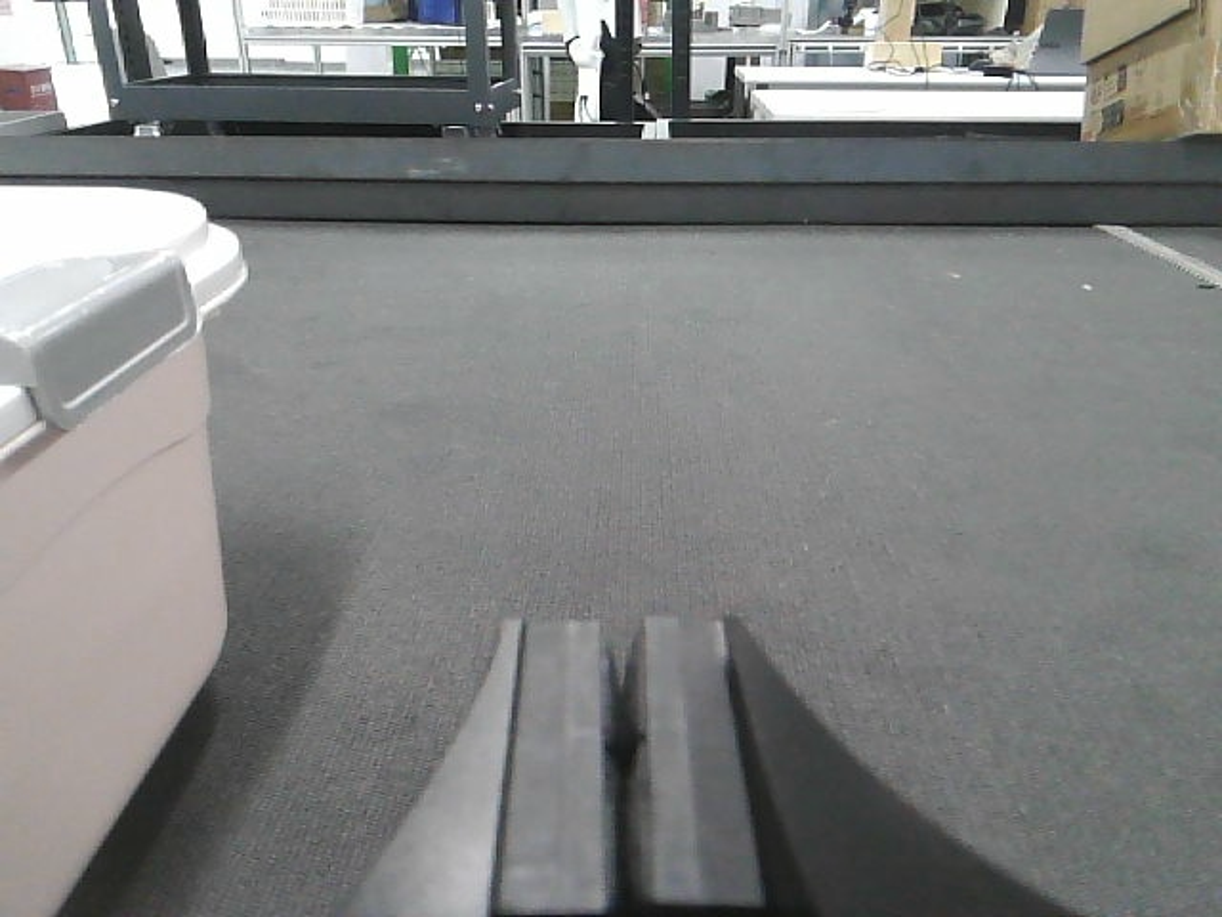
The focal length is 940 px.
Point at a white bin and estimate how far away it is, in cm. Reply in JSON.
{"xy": [111, 593], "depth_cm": 23.4}
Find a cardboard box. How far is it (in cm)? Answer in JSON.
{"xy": [1152, 52], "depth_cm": 98.0}
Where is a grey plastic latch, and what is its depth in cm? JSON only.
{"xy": [86, 323], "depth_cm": 19.5}
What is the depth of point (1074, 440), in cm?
49.9
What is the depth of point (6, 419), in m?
0.175
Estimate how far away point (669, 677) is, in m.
0.099
